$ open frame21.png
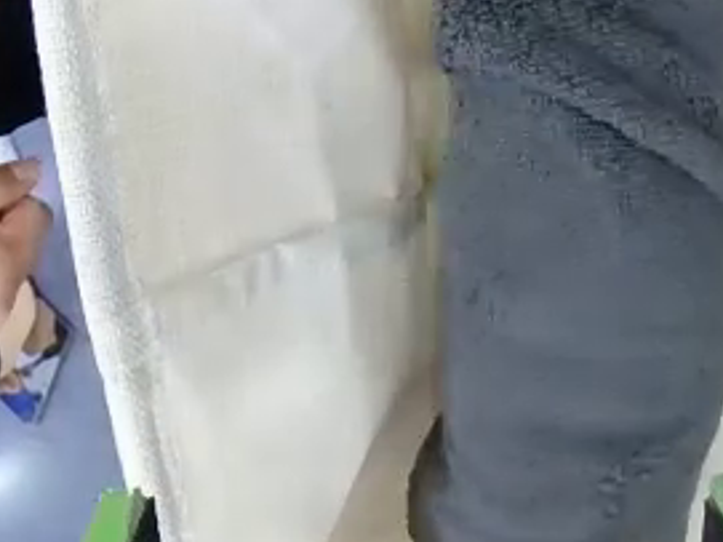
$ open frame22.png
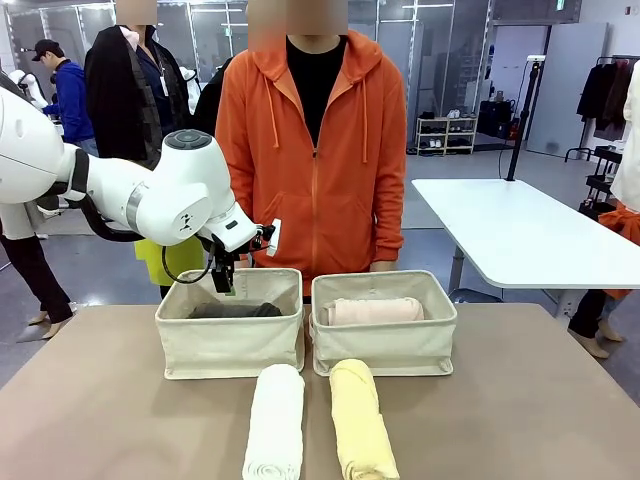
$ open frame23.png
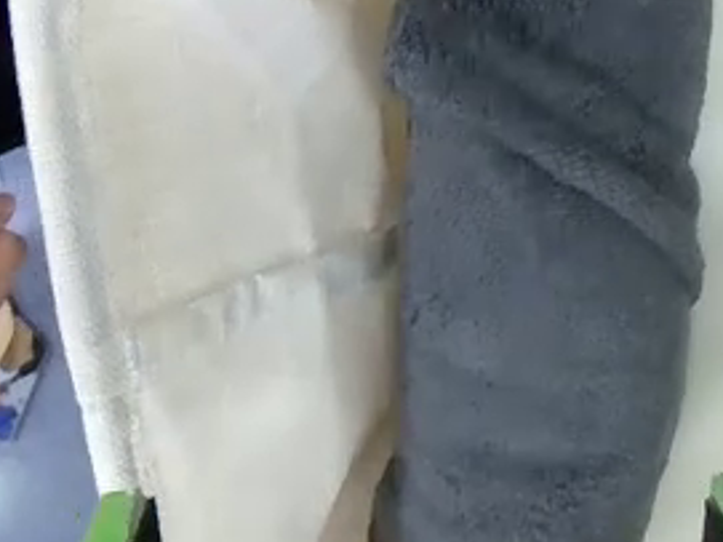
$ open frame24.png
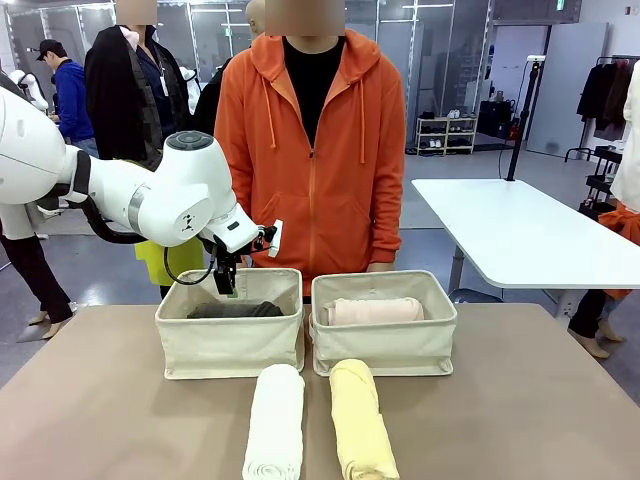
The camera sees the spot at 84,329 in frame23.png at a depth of eight inches.
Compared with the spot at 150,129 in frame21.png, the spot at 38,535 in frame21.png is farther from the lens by sixty-six inches.
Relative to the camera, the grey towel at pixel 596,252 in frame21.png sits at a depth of eight inches.
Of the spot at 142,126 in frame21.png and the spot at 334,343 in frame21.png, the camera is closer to the spot at 142,126 in frame21.png.
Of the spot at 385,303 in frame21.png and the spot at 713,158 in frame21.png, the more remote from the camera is the spot at 385,303 in frame21.png.
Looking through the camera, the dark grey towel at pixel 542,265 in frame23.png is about eight inches away.
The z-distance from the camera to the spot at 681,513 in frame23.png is twelve inches.
